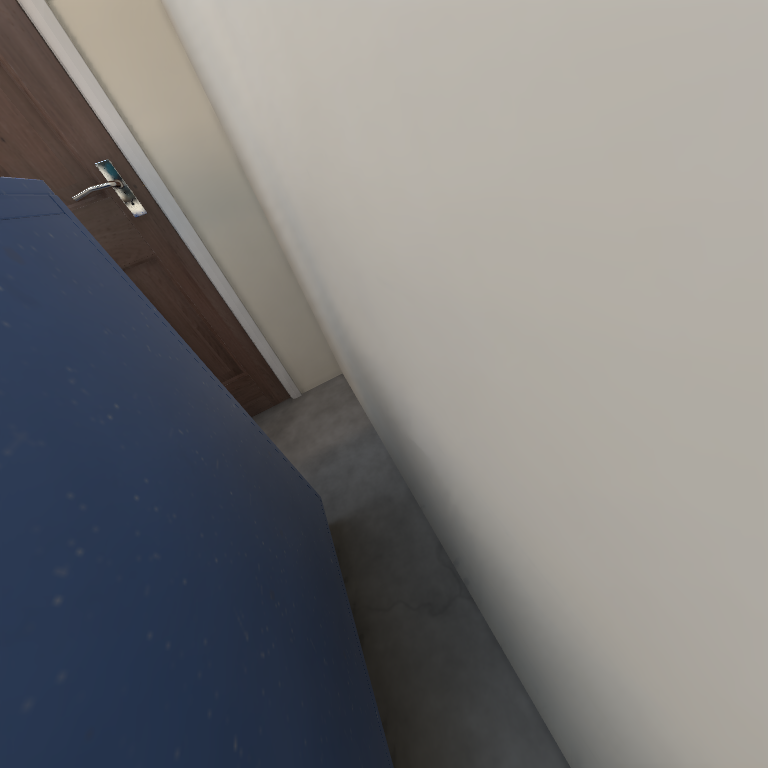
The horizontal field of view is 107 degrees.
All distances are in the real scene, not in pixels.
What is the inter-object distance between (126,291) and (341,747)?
68.3cm

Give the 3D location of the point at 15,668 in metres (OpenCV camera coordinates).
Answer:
(-0.186, 0.144, 0.142)

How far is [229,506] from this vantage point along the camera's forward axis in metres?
0.389

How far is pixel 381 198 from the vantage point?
117 mm

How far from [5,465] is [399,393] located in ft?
0.925

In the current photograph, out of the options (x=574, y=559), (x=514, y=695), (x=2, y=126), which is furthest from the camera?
(x=2, y=126)

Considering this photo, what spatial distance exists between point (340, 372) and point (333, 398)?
195mm

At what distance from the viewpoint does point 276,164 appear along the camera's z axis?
310 millimetres

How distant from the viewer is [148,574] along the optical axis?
0.232 meters

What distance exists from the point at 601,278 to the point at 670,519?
56 mm

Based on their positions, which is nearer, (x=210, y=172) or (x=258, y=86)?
(x=258, y=86)

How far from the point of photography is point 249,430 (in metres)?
0.595

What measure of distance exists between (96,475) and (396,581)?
0.761 m

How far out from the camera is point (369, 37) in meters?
0.077

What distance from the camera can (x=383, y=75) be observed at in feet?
0.260

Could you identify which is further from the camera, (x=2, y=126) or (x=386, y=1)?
(x=2, y=126)

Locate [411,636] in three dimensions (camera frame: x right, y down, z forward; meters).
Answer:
(0.066, 0.608, 0.678)

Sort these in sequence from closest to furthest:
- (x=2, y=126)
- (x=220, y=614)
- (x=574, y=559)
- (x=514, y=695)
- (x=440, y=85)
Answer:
(x=440, y=85)
(x=574, y=559)
(x=220, y=614)
(x=514, y=695)
(x=2, y=126)

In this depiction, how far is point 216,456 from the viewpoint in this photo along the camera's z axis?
0.421m

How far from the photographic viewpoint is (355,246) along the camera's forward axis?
0.184m

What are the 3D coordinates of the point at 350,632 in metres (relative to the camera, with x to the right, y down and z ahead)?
(-0.068, 0.507, 0.574)

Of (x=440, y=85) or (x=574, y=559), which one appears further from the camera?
(x=574, y=559)

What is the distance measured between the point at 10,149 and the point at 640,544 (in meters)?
1.489
